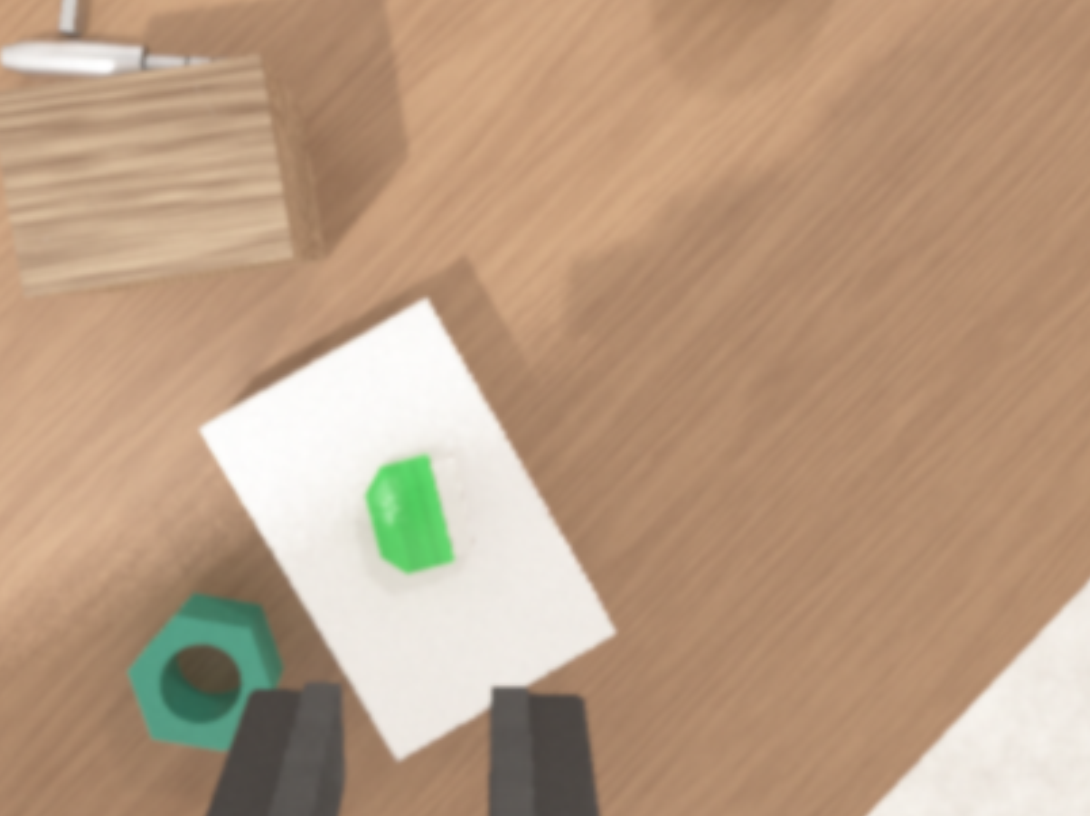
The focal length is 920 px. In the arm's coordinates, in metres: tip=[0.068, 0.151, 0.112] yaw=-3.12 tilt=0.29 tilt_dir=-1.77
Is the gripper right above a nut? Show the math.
Nut: pixel (196, 706)
Going straight down, the gripper lands at: (422, 525)
Gap right in the image ≈ -0.070 m
Gap up in the image ≈ -0.065 m
Image right, in the arm's axes = (cos(yaw), sin(yaw)) = (cos(-3.12), sin(-3.12)) = (-1.000, -0.022)
Image up, in the arm's axes = (-sin(yaw), cos(yaw)) = (0.022, -1.000)
Move = gap right * image right + gap up * image up = -0.070 * (-1.000, -0.022) + (-0.065) * (0.022, -1.000) = (0.069, 0.067) m
New position = tip + move = (0.068, 0.151) + (0.069, 0.067) = (0.137, 0.218) m
Length of the move = sqrt(0.069^2 + 0.067^2) = 0.096 m
Lined up (within 0.02 m)? 0.096 >= 0.02, so no
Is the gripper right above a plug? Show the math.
Plug: pixel (418, 513)
Going straight down, the gripper lands at: (422, 525)
Gap right in the image ≈ -0.001 m
Gap up in the image ≈ 0.003 m
Image right, in the arm's axes = (cos(yaw), sin(yaw)) = (cos(-3.12), sin(-3.12)) = (-1.000, -0.022)
Image up, in the arm's axes = (-sin(yaw), cos(yaw)) = (0.022, -1.000)
Move = gap right * image right + gap up * image up = -0.001 * (-1.000, -0.022) + 0.003 * (0.022, -1.000) = (0.001, -0.003) m
New position = tip + move = (0.068, 0.151) + (0.001, -0.003) = (0.069, 0.148) m
Length of the move = sqrt(0.001^2 + (-0.003)^2) = 0.003 m
Lined up (within 0.02 m)? 0.003 < 0.02, so yes
